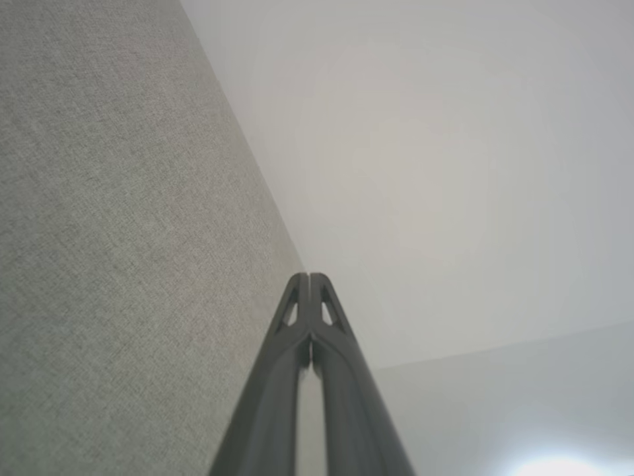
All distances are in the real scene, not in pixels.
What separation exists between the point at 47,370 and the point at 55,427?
2.5 centimetres

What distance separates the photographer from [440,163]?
0.56 meters

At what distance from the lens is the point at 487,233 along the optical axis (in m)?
0.62

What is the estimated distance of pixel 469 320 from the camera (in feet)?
2.42

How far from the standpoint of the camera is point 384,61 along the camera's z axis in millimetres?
479

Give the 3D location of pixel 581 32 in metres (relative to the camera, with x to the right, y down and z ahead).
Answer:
(0.361, -0.281, 0.418)

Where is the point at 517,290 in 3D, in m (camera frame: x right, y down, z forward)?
(0.420, 0.110, 0.680)

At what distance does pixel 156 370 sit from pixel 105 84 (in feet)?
0.61

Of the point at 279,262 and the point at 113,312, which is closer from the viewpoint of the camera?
the point at 113,312

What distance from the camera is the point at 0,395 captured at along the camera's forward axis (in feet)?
0.41

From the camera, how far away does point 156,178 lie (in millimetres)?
228

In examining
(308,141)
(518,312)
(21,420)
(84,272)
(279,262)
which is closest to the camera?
(21,420)

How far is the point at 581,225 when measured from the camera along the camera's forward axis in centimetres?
57.4

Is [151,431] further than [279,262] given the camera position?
No

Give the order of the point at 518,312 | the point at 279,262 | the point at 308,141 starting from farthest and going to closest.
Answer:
the point at 518,312 → the point at 308,141 → the point at 279,262

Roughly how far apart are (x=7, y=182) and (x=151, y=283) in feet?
0.30

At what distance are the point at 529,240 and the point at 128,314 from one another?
2.179 ft

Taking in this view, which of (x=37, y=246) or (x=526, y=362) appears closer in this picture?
(x=37, y=246)

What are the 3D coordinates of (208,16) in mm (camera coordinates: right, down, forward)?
(-161, -329, 462)

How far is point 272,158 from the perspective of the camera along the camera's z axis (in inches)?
22.81

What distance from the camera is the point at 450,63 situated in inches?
18.53

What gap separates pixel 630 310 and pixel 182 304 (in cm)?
87.1

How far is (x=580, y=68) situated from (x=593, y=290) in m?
0.45
